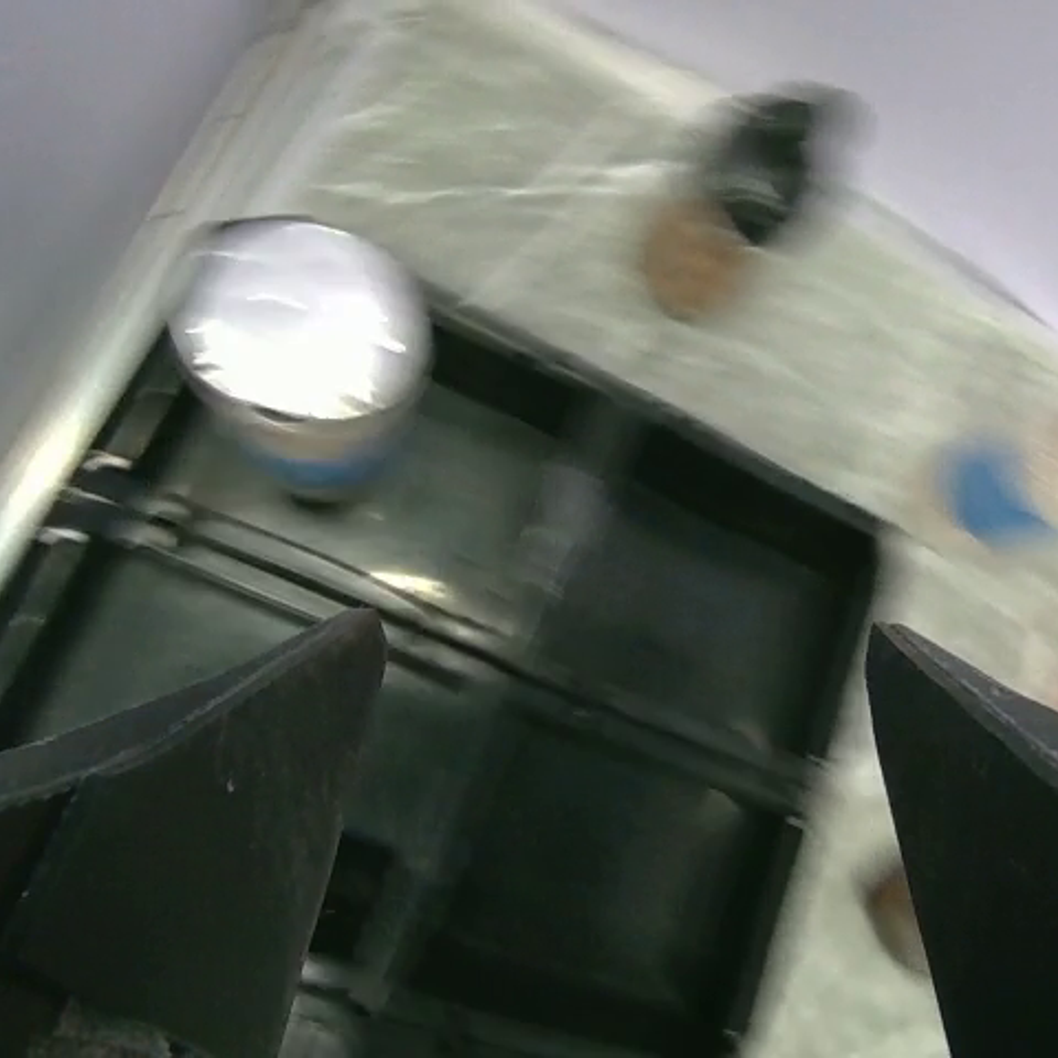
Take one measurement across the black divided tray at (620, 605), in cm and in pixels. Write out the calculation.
Actual span ≈ 32.8 cm
Opposite edges: (53, 514), (784, 890)
Span in the image = √((784 - 53)² + (890 - 514)²) = 822 px
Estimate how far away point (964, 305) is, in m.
0.519
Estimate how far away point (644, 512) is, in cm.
42.2
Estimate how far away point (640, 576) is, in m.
0.419
